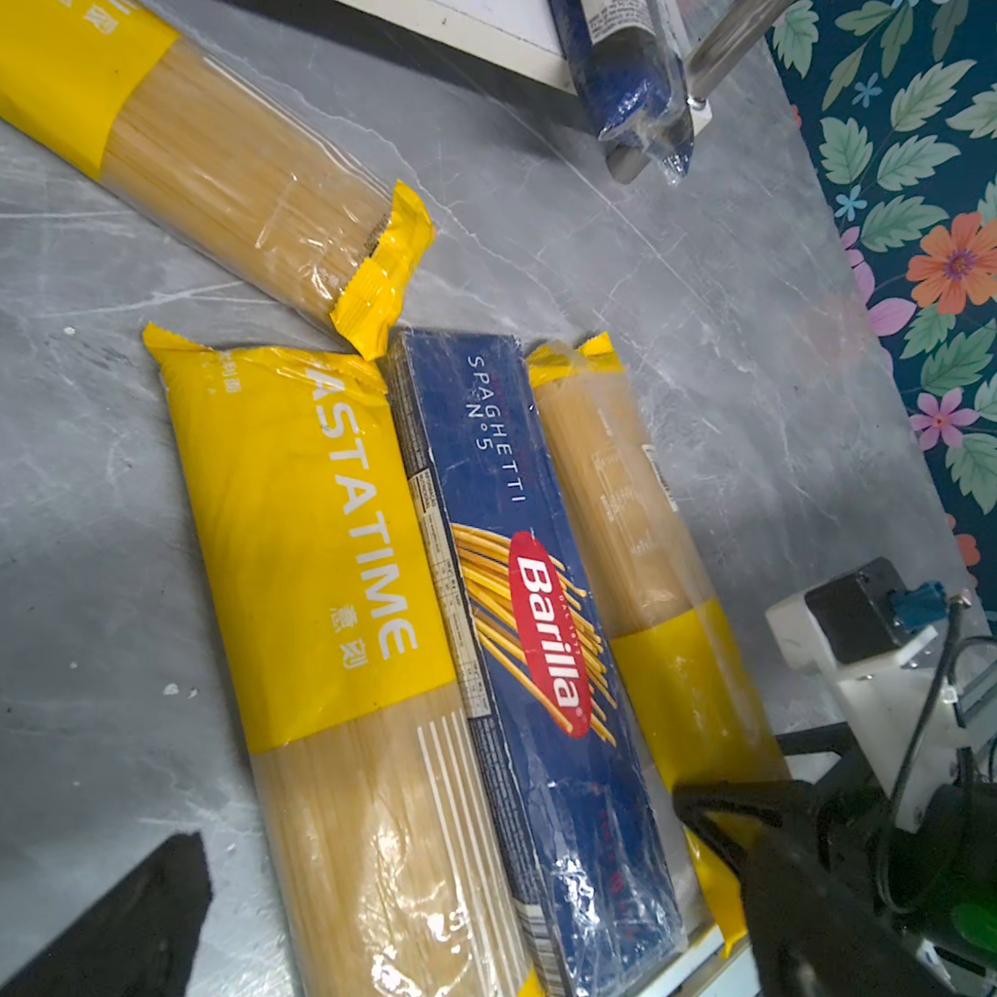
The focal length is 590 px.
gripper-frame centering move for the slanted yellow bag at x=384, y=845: left 3.1 centimeters, down 9.2 centimeters
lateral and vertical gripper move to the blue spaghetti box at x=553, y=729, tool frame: right 3.1 centimeters, down 8.3 centimeters
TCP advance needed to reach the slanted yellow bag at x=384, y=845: 7.4 centimeters
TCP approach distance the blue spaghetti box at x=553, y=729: 11.5 centimeters
